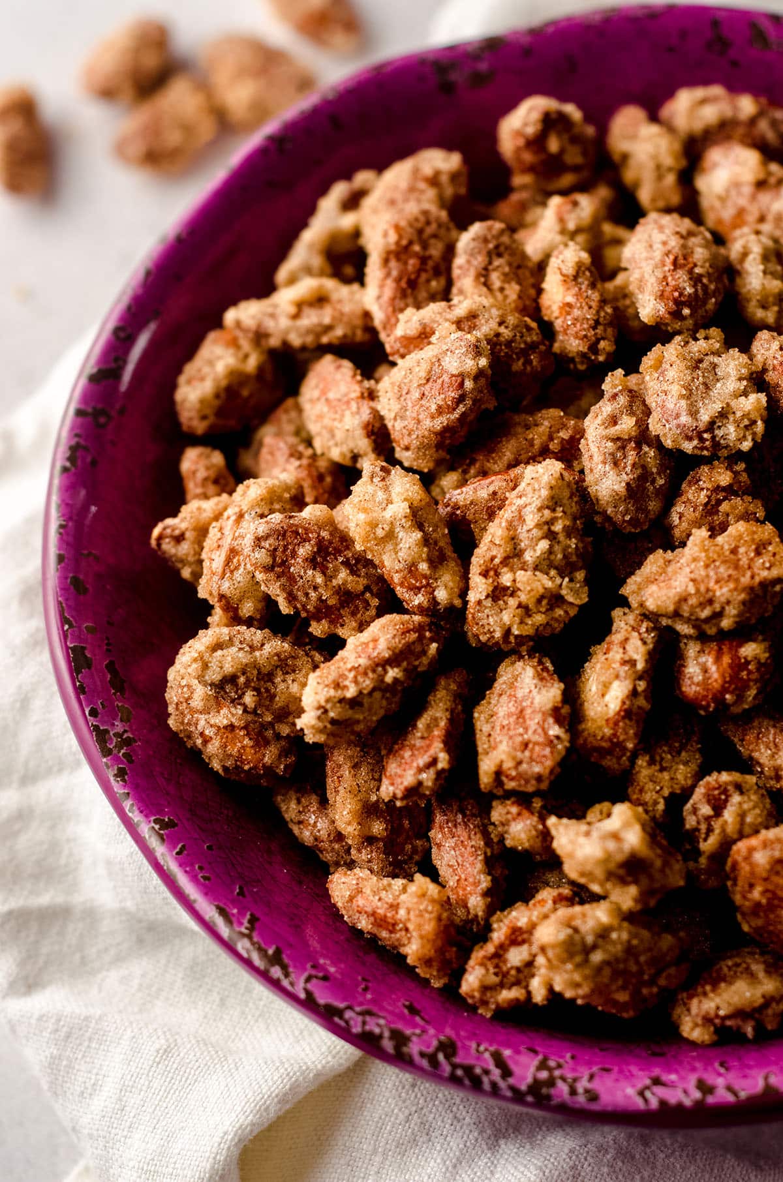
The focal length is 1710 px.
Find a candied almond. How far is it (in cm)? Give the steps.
Pixel: (529, 561)
Edge pixels: (500, 647), (562, 465)
Size in the image = √((562 − 500)² + (647 − 465)²) = 192 px
Physical size ≈ 2.6 cm
Distance = focal length × physical size ÷ size in the image = 1710 × 2.6 ÷ 192 = 23.2 cm
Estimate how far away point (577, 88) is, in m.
0.30
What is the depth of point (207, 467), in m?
0.27
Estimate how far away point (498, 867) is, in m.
0.23
